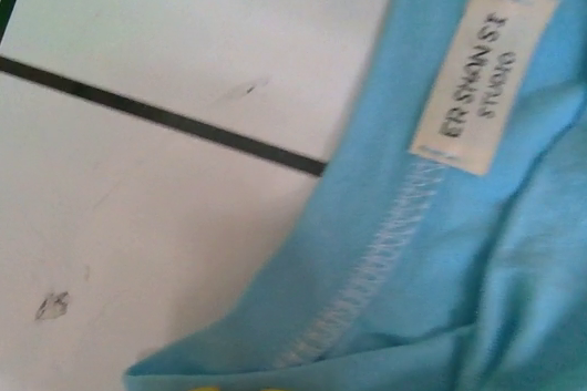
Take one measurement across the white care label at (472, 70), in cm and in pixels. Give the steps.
Actual span ≈ 1.7 cm
Edge pixels: (445, 59), (517, 89)
Span in the image = √((517 - 445)² + (89 - 59)²) = 78 px
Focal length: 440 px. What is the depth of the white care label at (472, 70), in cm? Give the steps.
Depth = focal length × actual span / span in the image = 440 × 1.7 / 78 = 9.6 cm
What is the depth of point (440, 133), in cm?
9.6
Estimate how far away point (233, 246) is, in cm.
9.9
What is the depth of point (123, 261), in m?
0.101
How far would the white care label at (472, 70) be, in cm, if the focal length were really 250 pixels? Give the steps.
Depth = focal length × actual span / span in the image = 250 × 1.7 / 78 = 5.4 cm
